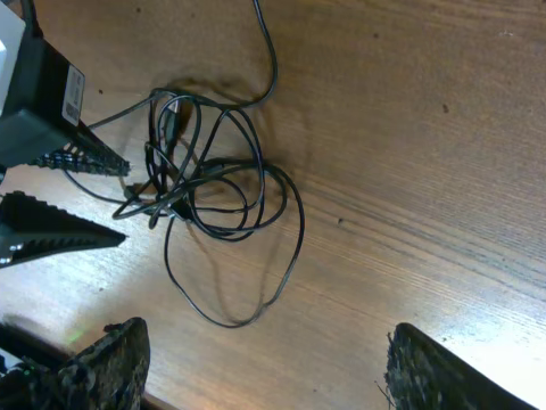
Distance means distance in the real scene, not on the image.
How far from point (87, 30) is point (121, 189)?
0.514 ft

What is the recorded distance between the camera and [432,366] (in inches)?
2.81

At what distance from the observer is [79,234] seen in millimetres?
216

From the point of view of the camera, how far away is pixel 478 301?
295 millimetres

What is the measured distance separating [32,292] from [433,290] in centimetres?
49.0

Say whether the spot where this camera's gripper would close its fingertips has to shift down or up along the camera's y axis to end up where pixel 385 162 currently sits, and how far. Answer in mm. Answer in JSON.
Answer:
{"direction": "up", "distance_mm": 68}

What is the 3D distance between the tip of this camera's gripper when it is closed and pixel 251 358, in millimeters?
322

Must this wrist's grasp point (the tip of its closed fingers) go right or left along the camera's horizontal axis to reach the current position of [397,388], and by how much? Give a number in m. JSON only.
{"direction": "right", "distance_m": 0.031}

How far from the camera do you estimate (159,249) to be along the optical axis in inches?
15.44

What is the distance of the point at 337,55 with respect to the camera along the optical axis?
11.07 inches

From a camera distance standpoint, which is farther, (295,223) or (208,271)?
(208,271)

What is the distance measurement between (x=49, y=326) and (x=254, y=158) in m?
0.389

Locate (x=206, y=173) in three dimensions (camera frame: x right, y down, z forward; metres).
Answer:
(-0.061, -0.029, 0.342)

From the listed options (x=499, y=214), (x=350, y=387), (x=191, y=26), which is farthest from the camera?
(x=350, y=387)

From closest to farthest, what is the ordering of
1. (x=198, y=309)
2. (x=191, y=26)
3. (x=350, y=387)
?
(x=191, y=26) → (x=350, y=387) → (x=198, y=309)

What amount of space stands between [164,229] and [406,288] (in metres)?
0.241

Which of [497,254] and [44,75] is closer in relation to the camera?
[44,75]

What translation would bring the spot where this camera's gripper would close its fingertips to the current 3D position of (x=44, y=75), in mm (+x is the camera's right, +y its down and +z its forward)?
(-97, -90, 61)

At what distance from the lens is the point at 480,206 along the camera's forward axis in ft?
0.905

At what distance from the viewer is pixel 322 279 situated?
1.106 feet

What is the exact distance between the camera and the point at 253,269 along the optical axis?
0.360 m

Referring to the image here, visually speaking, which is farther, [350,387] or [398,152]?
[350,387]

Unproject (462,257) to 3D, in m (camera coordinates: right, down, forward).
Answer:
(0.150, 0.042, 0.290)

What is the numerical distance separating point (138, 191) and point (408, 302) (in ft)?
0.920

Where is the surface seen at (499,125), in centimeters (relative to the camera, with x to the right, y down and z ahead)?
(16.0, -5.6, 25.8)

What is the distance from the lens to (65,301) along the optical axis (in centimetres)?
46.9

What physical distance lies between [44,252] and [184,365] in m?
0.265
